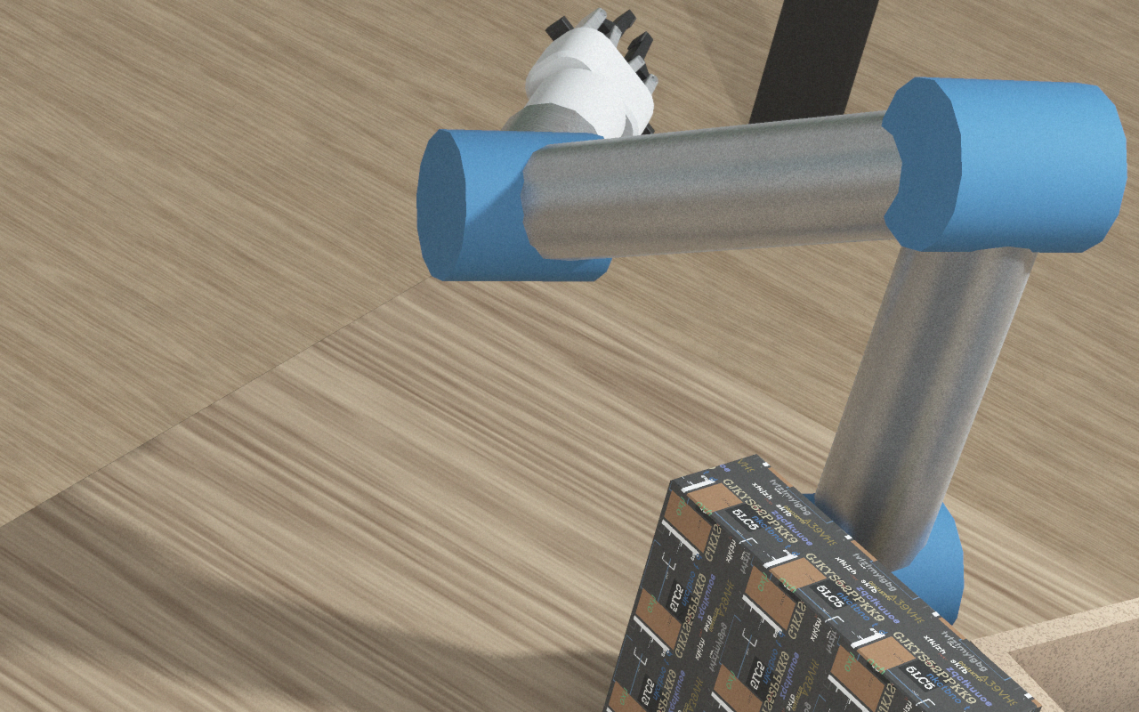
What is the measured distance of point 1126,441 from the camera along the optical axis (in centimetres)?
360.8

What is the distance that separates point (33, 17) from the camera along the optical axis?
3.932 m

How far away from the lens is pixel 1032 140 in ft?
4.121

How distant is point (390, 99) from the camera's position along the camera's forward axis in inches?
155.89

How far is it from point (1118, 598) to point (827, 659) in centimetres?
61.5

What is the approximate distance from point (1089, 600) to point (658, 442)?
0.299 meters

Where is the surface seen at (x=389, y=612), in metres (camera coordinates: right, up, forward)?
(-0.106, -0.151, 1.562)

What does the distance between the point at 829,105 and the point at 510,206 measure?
2627 millimetres

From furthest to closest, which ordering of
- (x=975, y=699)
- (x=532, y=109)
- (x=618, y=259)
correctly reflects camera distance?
(x=618, y=259)
(x=532, y=109)
(x=975, y=699)

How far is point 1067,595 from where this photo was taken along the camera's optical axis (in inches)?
67.84

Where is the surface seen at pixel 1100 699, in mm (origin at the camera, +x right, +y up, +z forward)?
(290, -188, 1454)

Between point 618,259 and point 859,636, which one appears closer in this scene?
point 859,636

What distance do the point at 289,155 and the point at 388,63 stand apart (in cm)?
35.3

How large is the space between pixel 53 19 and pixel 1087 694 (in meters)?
2.792

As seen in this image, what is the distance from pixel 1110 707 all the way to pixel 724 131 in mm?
387

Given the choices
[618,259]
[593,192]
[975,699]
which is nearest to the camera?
[975,699]

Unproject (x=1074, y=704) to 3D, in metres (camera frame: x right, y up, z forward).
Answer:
(0.273, -0.189, 1.442)

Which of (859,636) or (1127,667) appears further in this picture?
(1127,667)

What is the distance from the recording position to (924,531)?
1.397 meters

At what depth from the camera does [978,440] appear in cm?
353.2

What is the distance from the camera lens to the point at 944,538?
4.659 ft

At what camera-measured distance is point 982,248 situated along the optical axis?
1285 mm
